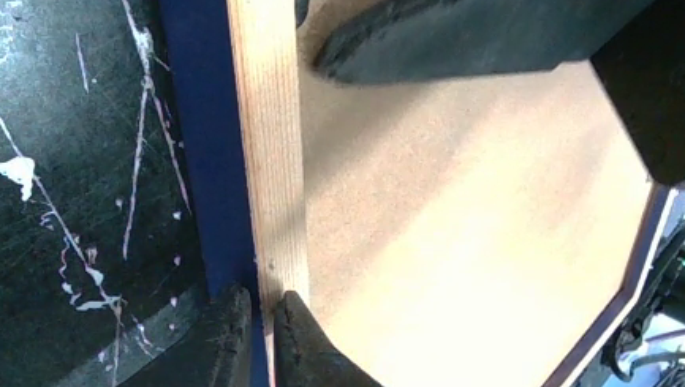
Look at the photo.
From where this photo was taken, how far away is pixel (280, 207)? 13.4 centimeters
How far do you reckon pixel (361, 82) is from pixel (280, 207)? 3.3 centimeters
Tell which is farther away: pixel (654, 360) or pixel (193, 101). pixel (654, 360)
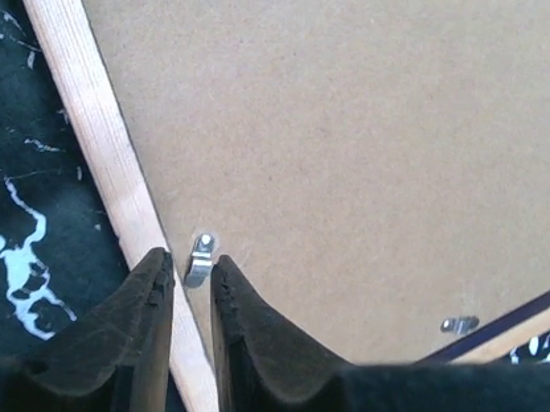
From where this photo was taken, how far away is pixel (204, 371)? 23.5 centimeters
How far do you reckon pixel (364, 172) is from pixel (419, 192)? 3.2 centimeters
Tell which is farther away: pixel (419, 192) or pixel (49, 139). pixel (419, 192)
